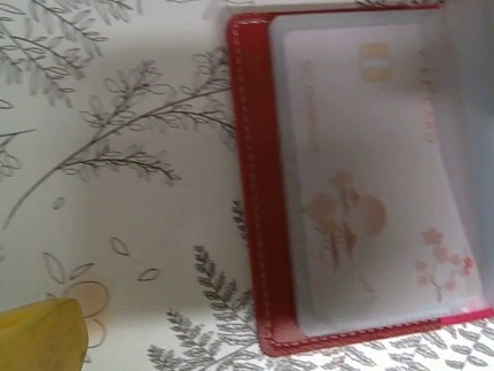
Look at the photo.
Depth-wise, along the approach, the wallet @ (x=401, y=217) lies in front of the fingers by 45 mm.
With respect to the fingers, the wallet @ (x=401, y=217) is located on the right.
